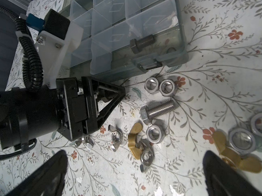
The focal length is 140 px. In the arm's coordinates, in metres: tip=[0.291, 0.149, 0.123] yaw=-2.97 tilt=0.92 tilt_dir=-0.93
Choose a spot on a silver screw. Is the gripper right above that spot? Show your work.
Silver screw: at (156, 109)
Where the gripper would land: (176, 143)
Error right in the picture ~ -0.021 m
Error up in the picture ~ 0.042 m
Picture right, in the arm's axes = (cos(yaw), sin(yaw)) = (cos(-2.97), sin(-2.97)) = (-0.985, -0.171)
Picture up, in the arm's axes = (-sin(yaw), cos(yaw)) = (0.171, -0.985)
Move = error right * picture right + error up * picture up = -0.021 * (-0.985, -0.171) + 0.042 * (0.171, -0.985) = (0.028, -0.038) m
Target = tip + move = (0.291, 0.149) + (0.028, -0.038) = (0.319, 0.111) m
Distance to move = sqrt(0.028**2 + (-0.038)**2) = 0.047 m
Lined up (within 0.02 m)? 0.047 >= 0.02, so no
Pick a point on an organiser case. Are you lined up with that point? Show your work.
Organiser case: at (182, 31)
Where the gripper would land: (176, 143)
Error right in the picture ~ 0.033 m
Error up in the picture ~ 0.123 m
Picture right, in the arm's axes = (cos(yaw), sin(yaw)) = (cos(-2.97), sin(-2.97)) = (-0.985, -0.171)
Picture up, in the arm's axes = (-sin(yaw), cos(yaw)) = (0.171, -0.985)
Move = error right * picture right + error up * picture up = 0.033 * (-0.985, -0.171) + 0.123 * (0.171, -0.985) = (-0.011, -0.127) m
Target = tip + move = (0.291, 0.149) + (-0.011, -0.127) = (0.280, 0.022) m
Distance to move = sqrt((-0.011)**2 + (-0.127)**2) = 0.127 m
Lined up (within 0.02 m)? 0.127 >= 0.02, so no
